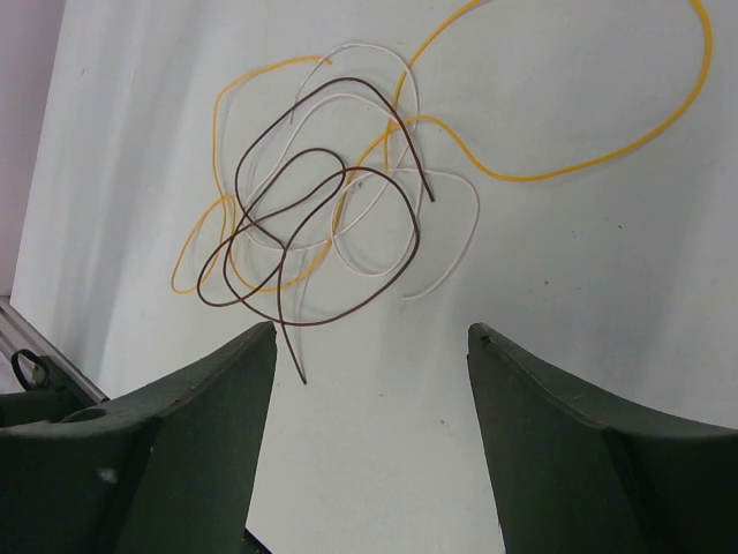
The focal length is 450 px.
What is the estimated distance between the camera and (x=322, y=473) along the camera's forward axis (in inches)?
11.00

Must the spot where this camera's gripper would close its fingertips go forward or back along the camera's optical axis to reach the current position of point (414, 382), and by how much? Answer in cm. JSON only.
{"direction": "forward", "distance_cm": 9.7}

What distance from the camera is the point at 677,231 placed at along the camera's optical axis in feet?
0.596

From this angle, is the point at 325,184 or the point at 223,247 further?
the point at 223,247

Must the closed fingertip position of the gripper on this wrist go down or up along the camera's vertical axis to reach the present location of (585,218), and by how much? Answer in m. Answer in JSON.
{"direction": "up", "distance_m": 0.044}

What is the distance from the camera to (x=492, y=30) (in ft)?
0.771

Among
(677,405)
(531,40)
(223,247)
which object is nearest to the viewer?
(677,405)

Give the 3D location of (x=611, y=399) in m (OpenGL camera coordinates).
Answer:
(0.044, -0.022, -0.083)

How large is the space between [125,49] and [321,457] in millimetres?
473

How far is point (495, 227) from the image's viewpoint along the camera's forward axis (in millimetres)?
227

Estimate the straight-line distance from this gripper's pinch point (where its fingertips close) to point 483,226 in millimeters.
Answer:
108

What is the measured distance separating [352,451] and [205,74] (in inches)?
13.04

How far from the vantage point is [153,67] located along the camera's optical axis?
44.0 cm

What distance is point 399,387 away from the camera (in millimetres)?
252

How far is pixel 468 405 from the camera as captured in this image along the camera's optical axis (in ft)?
0.746

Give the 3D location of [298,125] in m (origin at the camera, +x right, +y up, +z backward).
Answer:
(-0.053, 0.108, -0.314)

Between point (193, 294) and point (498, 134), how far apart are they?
0.271 meters

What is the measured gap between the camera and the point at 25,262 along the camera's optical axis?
0.607 meters

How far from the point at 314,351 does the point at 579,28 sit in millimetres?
227

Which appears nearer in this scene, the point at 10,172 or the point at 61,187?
the point at 61,187

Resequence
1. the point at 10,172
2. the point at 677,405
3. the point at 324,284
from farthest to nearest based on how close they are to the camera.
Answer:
the point at 10,172, the point at 324,284, the point at 677,405

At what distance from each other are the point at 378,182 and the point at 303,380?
5.30 inches

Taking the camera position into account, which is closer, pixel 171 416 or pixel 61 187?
pixel 171 416

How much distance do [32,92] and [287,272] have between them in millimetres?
580

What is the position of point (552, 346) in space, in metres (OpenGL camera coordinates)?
(0.082, -0.031, -0.206)

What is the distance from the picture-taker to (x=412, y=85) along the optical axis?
261 mm

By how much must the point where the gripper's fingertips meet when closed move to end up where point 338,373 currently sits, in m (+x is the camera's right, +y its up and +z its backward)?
(-0.021, -0.040, -0.128)
